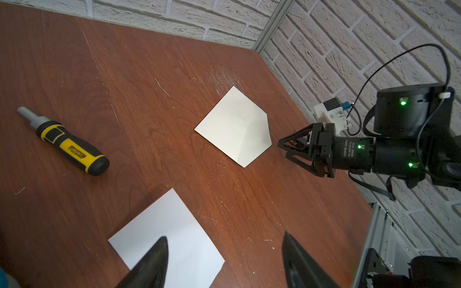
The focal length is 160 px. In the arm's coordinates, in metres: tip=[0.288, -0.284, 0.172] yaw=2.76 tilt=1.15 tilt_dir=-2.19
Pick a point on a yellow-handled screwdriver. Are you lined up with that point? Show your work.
Yellow-handled screwdriver: pixel (67, 144)
Going straight down, the gripper lands at: (169, 262)
Offset right in the image ≈ -0.146 m
Offset up in the image ≈ 0.108 m
Image right, in the arm's axes = (cos(yaw), sin(yaw)) = (cos(2.76), sin(2.76)) = (-0.928, 0.372)
Image up, in the arm's axes = (-sin(yaw), cos(yaw)) = (-0.372, -0.928)
Move = offset right × image right + offset up × image up = -0.146 × (-0.928, 0.372) + 0.108 × (-0.372, -0.928) = (0.095, -0.155) m
New position = tip + move = (0.288, -0.284) + (0.095, -0.155) = (0.383, -0.439) m
Length of the move = √(0.095² + (-0.155)²) = 0.182 m
Lined up (within 0.02 m)? 0.182 ≥ 0.02, so no
